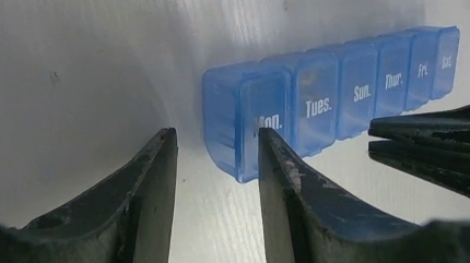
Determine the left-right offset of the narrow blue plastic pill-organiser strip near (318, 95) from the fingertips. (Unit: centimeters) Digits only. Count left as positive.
-4.0
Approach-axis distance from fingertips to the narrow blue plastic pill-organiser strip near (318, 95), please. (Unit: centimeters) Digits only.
2.1
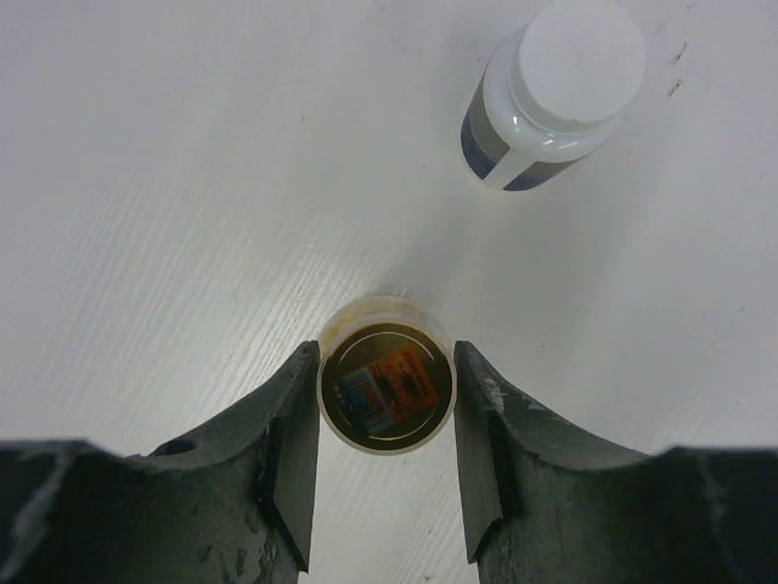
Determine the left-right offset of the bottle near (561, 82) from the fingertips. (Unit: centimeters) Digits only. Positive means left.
-5.2
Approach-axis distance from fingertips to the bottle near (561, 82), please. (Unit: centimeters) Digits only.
5.8
